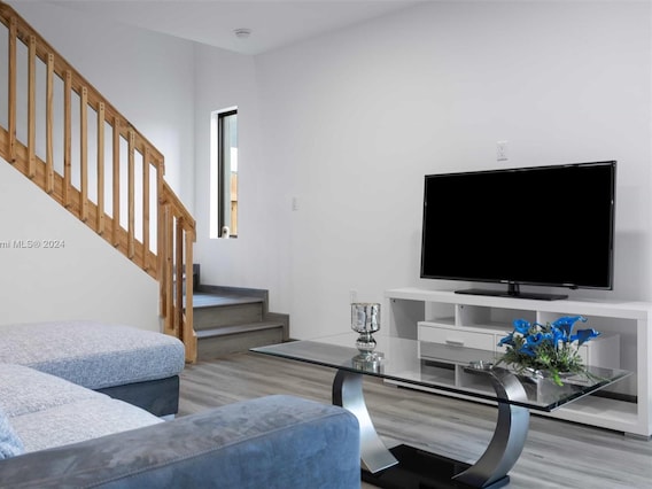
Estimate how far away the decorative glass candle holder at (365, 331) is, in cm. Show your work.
Edges: (366, 302), (366, 355)
Physical span ≈ 23.1 cm
Span in pixels = 355 - 302 = 53 px
Focal length ≈ 640 px
Depth = focal length * physical span / span in pixels = 640 * 23.1 / 53 = 278.9 cm
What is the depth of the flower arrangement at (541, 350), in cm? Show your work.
Edges: (502, 337), (598, 337)
Physical span ≈ 35.4 cm
Span in pixels = 598 - 502 = 96 px
Depth = focal length * physical span / span in pixels = 640 * 35.4 / 96 = 236.0 cm
